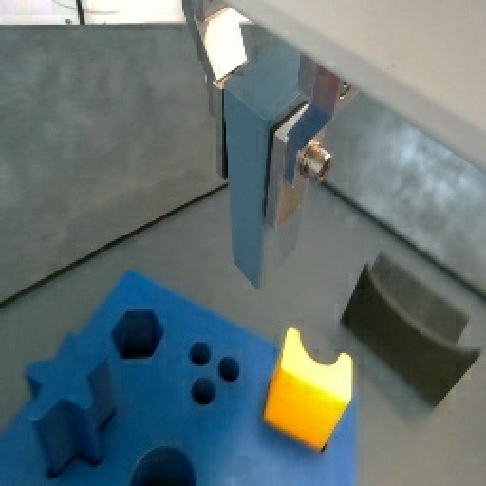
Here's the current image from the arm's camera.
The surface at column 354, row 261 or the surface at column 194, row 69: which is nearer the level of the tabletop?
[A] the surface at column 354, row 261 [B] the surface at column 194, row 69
A
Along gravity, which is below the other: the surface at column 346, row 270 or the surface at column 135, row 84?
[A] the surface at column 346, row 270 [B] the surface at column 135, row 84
A
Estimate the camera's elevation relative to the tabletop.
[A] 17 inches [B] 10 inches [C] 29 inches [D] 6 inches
B
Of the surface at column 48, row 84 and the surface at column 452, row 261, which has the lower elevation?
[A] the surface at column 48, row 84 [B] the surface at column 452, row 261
B
